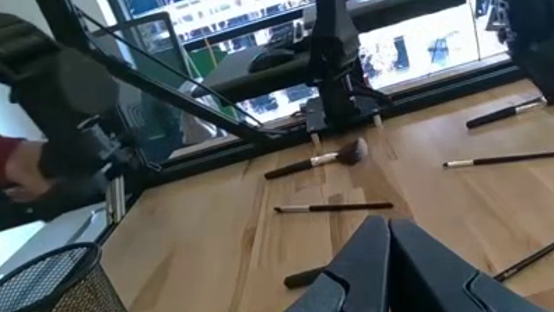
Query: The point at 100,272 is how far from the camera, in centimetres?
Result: The camera is 38.0 centimetres from the point at 100,272.
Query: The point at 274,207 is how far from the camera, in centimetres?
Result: The camera is 58.4 centimetres from the point at 274,207.
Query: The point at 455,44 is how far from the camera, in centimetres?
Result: The camera is 301.8 centimetres from the point at 455,44.
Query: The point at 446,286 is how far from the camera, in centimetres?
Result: The camera is 6.7 centimetres from the point at 446,286.
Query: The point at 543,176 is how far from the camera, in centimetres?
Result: The camera is 42.7 centimetres from the point at 543,176.
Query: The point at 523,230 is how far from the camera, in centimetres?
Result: The camera is 36.7 centimetres from the point at 523,230.
